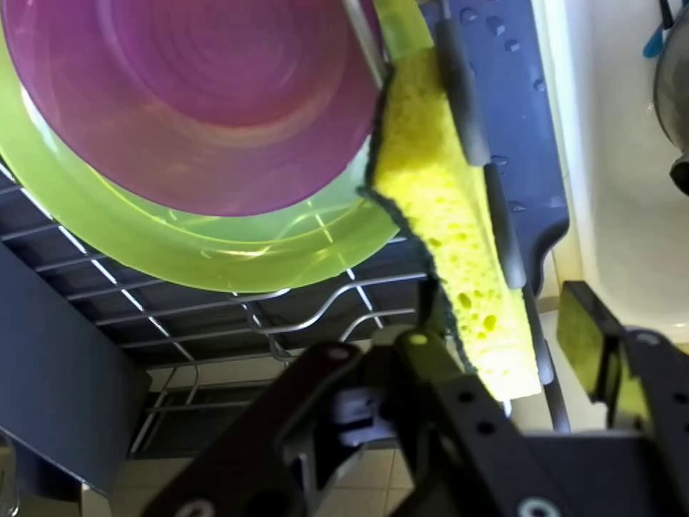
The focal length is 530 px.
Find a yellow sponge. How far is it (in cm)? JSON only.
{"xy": [424, 178], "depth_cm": 13.8}
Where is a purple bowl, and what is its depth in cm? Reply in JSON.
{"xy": [207, 95], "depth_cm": 23.1}
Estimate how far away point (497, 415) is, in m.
0.092
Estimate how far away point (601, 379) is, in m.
0.137
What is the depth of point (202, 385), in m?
0.434
